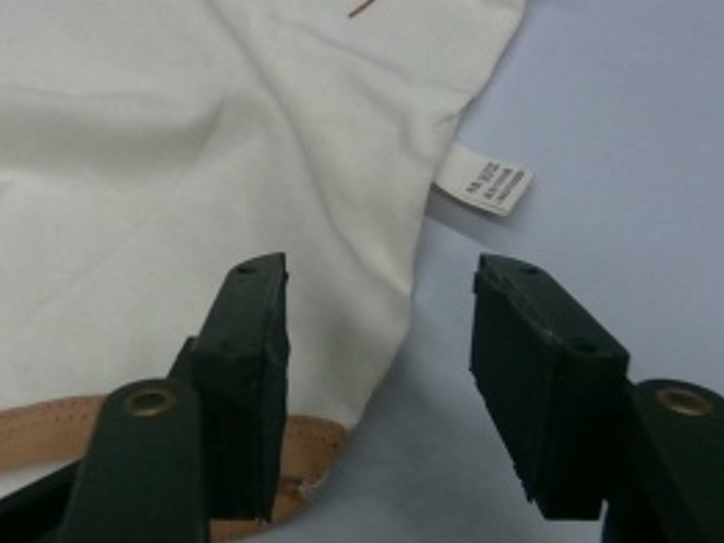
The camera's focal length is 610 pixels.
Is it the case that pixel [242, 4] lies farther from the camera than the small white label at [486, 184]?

yes

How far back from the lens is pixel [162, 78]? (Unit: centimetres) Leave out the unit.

16.1

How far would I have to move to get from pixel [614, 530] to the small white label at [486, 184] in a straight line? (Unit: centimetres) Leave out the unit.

9.4

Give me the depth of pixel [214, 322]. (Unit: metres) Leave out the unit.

0.077

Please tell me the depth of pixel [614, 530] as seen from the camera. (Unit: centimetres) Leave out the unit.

7.1

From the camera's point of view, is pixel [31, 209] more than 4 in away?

yes

